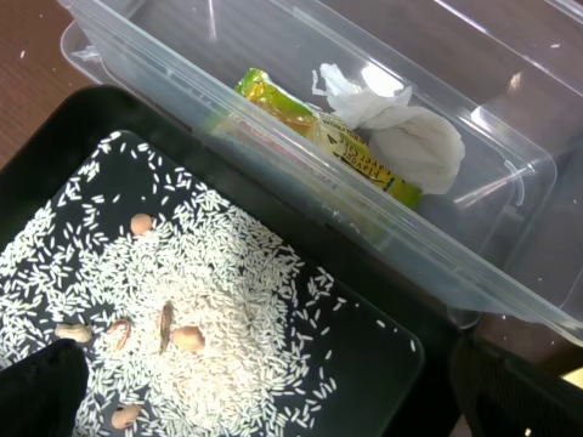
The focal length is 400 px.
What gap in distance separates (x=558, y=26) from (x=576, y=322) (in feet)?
0.455

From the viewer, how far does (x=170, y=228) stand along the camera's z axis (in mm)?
245

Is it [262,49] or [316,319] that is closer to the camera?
[316,319]

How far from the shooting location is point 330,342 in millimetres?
242

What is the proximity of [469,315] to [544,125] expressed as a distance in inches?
5.01

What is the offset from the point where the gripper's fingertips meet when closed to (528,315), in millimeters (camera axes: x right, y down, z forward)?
(104, 5, 71)

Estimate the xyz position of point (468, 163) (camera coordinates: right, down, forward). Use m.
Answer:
(0.120, -0.038, 0.276)

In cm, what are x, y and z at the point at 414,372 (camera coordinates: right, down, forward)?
(7.5, 9.4, 24.6)

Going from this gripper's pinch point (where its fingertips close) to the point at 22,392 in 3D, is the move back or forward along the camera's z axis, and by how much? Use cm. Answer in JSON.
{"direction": "back", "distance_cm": 3.0}

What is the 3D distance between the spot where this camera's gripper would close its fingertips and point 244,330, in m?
0.147

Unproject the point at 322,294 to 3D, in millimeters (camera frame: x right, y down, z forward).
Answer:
(19, 47, 248)

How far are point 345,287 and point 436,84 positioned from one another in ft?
0.512

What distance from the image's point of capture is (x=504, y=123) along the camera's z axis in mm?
278

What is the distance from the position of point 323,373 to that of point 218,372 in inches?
2.49

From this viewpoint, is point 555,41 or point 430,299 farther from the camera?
point 430,299

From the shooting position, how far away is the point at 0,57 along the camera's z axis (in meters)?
0.259

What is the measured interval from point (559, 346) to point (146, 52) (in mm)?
292

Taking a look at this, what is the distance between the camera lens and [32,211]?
23.5 cm

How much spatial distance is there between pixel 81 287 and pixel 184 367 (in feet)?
0.260

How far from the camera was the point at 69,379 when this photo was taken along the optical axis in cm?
7.9

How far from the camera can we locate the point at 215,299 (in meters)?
0.238

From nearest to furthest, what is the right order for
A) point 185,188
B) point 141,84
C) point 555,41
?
point 555,41 < point 141,84 < point 185,188

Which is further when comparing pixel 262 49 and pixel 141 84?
pixel 262 49

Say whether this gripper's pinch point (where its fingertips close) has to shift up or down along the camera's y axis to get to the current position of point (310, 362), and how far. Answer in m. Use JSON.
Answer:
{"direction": "down", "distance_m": 0.053}

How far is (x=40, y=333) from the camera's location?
0.224m

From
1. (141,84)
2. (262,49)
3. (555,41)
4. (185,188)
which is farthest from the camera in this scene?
(262,49)

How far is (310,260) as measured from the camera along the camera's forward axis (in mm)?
251
